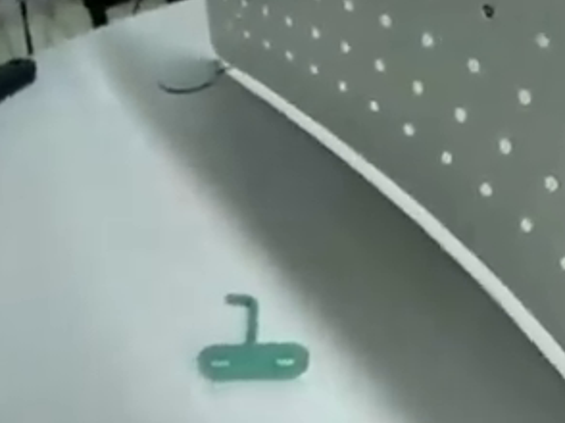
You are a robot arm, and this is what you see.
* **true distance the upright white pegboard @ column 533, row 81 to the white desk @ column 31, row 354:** 25.6 cm.
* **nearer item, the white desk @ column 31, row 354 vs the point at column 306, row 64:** The white desk @ column 31, row 354.
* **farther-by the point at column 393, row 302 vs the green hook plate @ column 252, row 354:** 3.8 cm.
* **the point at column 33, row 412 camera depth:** 14.5 cm.
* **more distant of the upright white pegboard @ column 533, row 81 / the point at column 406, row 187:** The point at column 406, row 187.
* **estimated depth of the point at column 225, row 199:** 23.8 cm.
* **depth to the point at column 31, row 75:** 36.8 cm.
